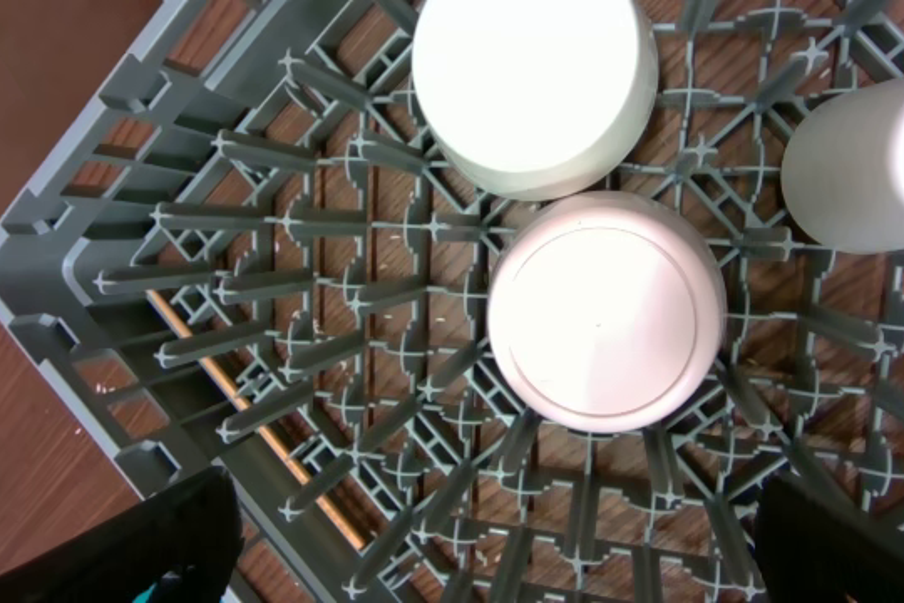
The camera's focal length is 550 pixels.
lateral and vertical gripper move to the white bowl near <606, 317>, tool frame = right 4.6 centimetres / down 3.1 centimetres
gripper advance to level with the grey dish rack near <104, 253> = 25.6 centimetres
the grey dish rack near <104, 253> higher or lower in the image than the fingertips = higher
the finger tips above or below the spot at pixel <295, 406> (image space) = below
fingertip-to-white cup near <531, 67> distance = 18.7 centimetres
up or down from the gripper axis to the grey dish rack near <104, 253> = down
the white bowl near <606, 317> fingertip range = 14.6 centimetres
